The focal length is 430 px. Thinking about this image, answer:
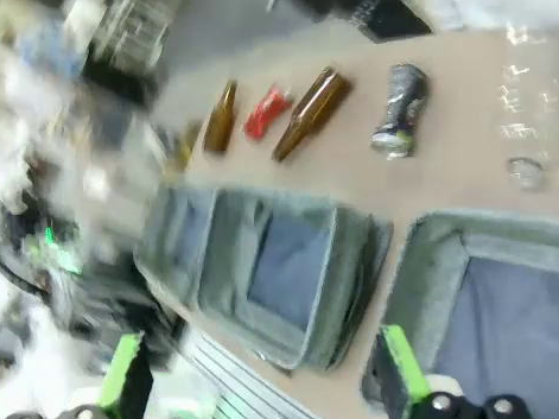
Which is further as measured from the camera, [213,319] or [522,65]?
[213,319]

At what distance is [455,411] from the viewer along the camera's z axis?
9.1cm

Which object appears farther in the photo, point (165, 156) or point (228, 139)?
point (165, 156)

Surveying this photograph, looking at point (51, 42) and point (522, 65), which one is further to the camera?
point (51, 42)

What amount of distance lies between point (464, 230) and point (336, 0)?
1.085 meters

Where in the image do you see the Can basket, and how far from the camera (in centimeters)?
[432,246], 47.3 centimeters

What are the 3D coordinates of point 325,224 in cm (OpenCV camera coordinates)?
(7.0, 2.3, 64.2)

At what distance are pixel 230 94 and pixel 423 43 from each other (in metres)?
0.516

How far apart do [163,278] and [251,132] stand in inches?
14.94

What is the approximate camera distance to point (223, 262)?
2.445 ft

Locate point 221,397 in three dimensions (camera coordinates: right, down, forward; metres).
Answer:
(-0.131, 0.435, 0.922)

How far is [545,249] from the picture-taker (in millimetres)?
390

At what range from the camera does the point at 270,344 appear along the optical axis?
0.584m

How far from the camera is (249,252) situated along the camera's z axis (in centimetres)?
75.6

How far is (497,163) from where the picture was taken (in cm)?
47.6

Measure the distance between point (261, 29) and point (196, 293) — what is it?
276.3 cm

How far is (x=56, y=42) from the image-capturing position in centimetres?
360.1

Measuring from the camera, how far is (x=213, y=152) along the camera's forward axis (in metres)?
0.989
